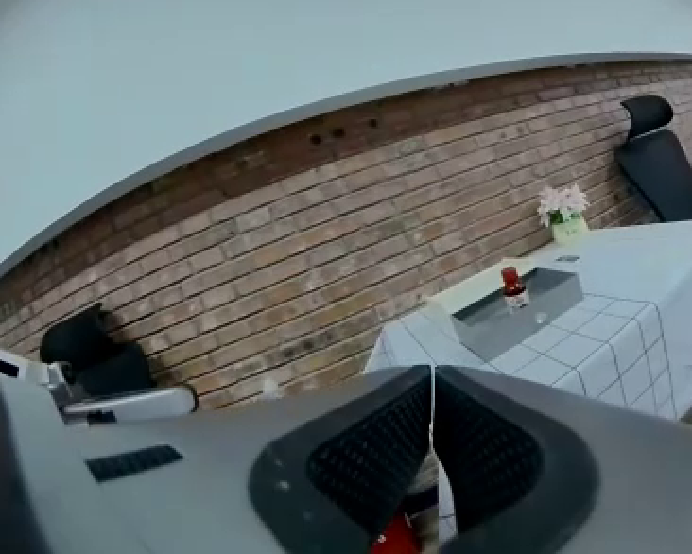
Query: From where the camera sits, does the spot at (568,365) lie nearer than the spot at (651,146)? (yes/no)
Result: yes
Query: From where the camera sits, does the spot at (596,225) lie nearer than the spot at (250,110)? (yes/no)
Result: no
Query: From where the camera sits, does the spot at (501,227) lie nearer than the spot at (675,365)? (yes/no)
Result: no
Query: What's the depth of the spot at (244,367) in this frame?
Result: From where the picture was taken, the spot at (244,367) is about 94.0 centimetres away.
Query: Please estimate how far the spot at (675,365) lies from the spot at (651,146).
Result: In the real scene, the spot at (675,365) and the spot at (651,146) are separated by 116.2 centimetres, point to point.
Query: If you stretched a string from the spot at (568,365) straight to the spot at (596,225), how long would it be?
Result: The 3D distance between the spot at (568,365) and the spot at (596,225) comes to 95.7 centimetres.
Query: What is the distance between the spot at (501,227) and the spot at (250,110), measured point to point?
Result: The direct distance between the spot at (501,227) and the spot at (250,110) works out to 88.5 centimetres.
